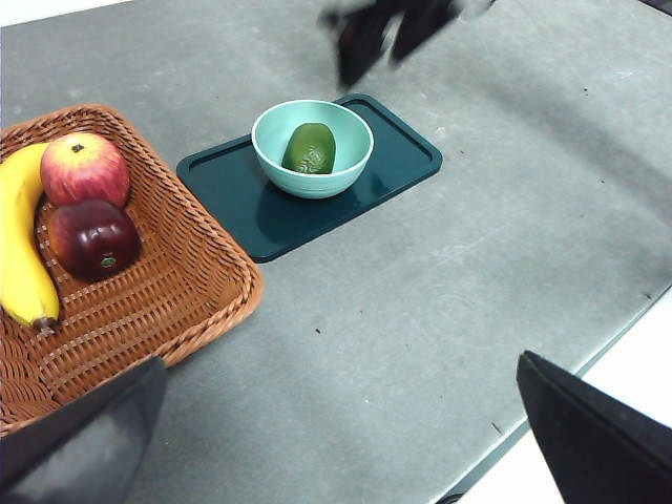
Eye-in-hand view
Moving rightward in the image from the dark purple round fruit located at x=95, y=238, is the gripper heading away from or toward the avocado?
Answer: Toward
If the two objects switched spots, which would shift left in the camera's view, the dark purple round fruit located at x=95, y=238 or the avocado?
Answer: The avocado
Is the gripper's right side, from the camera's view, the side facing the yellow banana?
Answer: No
